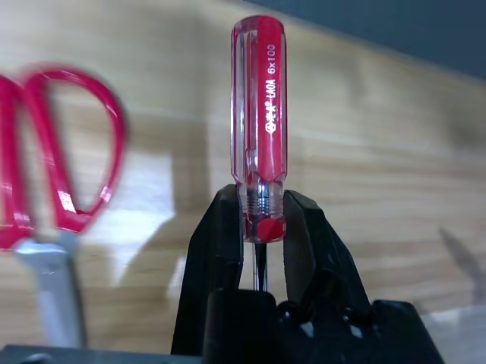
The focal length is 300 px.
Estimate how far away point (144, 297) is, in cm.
16.1
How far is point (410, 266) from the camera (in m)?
0.233
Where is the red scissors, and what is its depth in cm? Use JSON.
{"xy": [51, 261], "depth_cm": 14.6}
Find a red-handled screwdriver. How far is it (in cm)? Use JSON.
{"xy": [259, 53], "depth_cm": 10.8}
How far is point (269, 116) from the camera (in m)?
0.108
